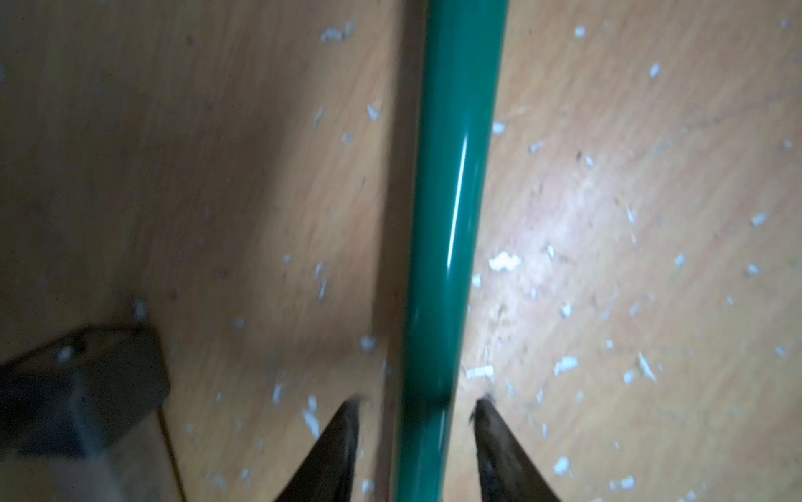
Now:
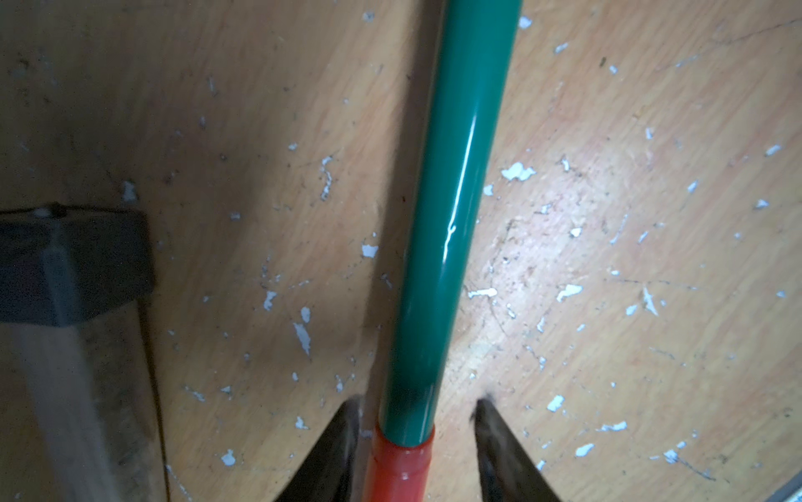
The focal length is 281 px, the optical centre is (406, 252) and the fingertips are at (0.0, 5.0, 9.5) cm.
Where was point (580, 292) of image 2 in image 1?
[576, 364]
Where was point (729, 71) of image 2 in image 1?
[706, 151]
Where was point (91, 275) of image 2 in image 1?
[112, 405]
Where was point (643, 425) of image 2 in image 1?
[651, 480]
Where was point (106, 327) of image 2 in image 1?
[130, 443]
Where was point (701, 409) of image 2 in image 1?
[708, 462]
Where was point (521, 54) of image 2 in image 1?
[497, 156]
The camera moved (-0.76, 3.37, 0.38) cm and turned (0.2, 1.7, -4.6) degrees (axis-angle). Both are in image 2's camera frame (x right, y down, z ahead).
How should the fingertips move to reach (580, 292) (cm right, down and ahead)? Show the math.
In image 1: (576, 364)
Lens distortion: small
With the camera's turn undone = (576, 364) rotated by (-0.2, -1.7, 4.6) degrees = (556, 376)
Parallax in y = 376 − 292 = 84 px
Pixels from centre = 376 − 252 = 124 px
Depth = (focal length × move down − pixels from centre × move ahead) / parallax = (281 × 3.37 − 124 × 0.38) / 84 = (946.97 − 47.12) / 84 = 899.85 / 84 = 10.7 cm
Right of the camera = (x − centre x) × depth / focal length = (580 − 406) × 10.7 / 281 = 6.6 cm
Down from the camera = (y − centre y) × depth / focal length = (292 − 252) × 10.7 / 281 = 1.5 cm
From the fingertips = (right, down, depth) − fingertips = (6.6, 1.5, 10.7) − (0.0, 5.0, 9.5) = (6.6, -3.5, 1.2) cm
Between the fingers? no
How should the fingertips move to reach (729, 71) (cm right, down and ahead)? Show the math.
In image 1: (706, 151)
Lens distortion: small
With the camera's turn undone = (706, 151) rotated by (-0.2, -1.7, 4.6) degrees = (695, 178)
Parallax in y = 178 − 71 = 107 px
Pixels from centre = 178 − 252 = -74 px
Depth = (focal length × move down − pixels from centre × move ahead) / parallax = (281 × 3.37 − (-74) × 0.38) / 107 = (946.97 − (-28.12)) / 107 = 975.09 / 107 = 9.1 cm
Right of the camera ≈ 10.5 cm
Down from the camera ≈ -5.5 cm
From the fingertips = (right, down, depth) − fingertips = (10.5, -5.5, 9.1) − (0.0, 5.0, 9.5) = (10.5, -10.5, -0.4) cm
Between the fingers? no
